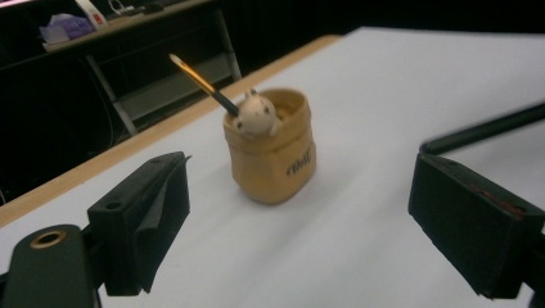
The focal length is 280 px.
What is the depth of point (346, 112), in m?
0.356
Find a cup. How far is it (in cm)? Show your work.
Position in the image: (274, 159)
Edge pixels: (231, 151), (312, 140)
Size in the image = sqrt((312 - 231)**2 + (151 - 140)**2) = 82 px
Physical size ~ 7.2 cm
Depth = focal length * physical size / size in the image = 280 * 7.2 / 82 = 24.6 cm
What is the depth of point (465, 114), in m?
0.303
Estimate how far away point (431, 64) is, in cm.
40.8
